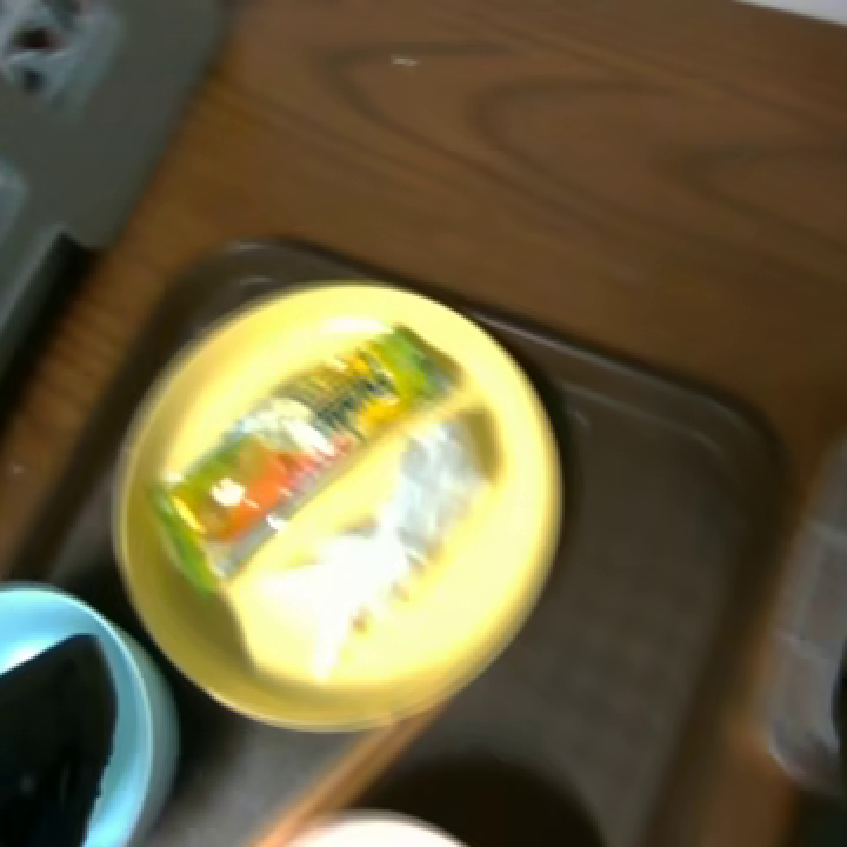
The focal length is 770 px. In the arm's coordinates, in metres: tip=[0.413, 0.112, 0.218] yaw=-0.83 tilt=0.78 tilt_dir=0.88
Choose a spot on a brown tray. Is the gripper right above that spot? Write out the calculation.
Brown tray: at (584, 718)
Going straight down, the gripper lands at: (532, 697)
Gap right in the image ≈ 0.020 m
Gap up in the image ≈ -0.008 m
Image right, in the arm's axes = (cos(yaw), sin(yaw)) = (cos(-0.83), sin(-0.83)) = (0.675, -0.738)
Image up, in the arm's axes = (-sin(yaw), cos(yaw)) = (0.738, 0.675)
Move = gap right × image right + gap up × image up = 0.020 × (0.675, -0.738) + (-0.008) × (0.738, 0.675) = (0.008, -0.020) m
Goal = tip + move = (0.413, 0.112) + (0.008, -0.020) = (0.421, 0.092) m
Distance to move = √(0.008² + (-0.020)²) = 0.022 m
Lined up (within 0.02 m)? 0.022 ≥ 0.02, so no
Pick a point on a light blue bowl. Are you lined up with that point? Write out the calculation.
Light blue bowl: at (8, 622)
Going straight down, the gripper lands at: (532, 697)
Gap right in the image ≈ -0.201 m
Gap up in the image ≈ 0.024 m
Image right, in the arm's axes = (cos(yaw), sin(yaw)) = (cos(-0.83), sin(-0.83)) = (0.675, -0.738)
Image up, in the arm's axes = (-sin(yaw), cos(yaw)) = (0.738, 0.675)
Move = gap right × image right + gap up × image up = -0.201 × (0.675, -0.738) + 0.024 × (0.738, 0.675) = (-0.118, 0.165) m
Goal = tip + move = (0.413, 0.112) + (-0.118, 0.165) = (0.295, 0.277) m
Distance to move = √((-0.118)² + 0.165²) = 0.203 m
Lined up (within 0.02 m)? 0.203 ≥ 0.02, so no
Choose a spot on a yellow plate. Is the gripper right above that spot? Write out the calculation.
Yellow plate: at (422, 655)
Going straight down, the gripper lands at: (532, 697)
Gap right in the image ≈ -0.042 m
Gap up in the image ≈ 0.015 m
Image right, in the arm's axes = (cos(yaw), sin(yaw)) = (cos(-0.83), sin(-0.83)) = (0.675, -0.738)
Image up, in the arm's axes = (-sin(yaw), cos(yaw)) = (0.738, 0.675)
Move = gap right × image right + gap up × image up = -0.042 × (0.675, -0.738) + 0.015 × (0.738, 0.675) = (-0.017, 0.041) m
Goal = tip + move = (0.413, 0.112) + (-0.017, 0.041) = (0.396, 0.153) m
Distance to move = √((-0.017)² + 0.041²) = 0.044 m
Lined up (within 0.02 m)? 0.044 ≥ 0.02, so no
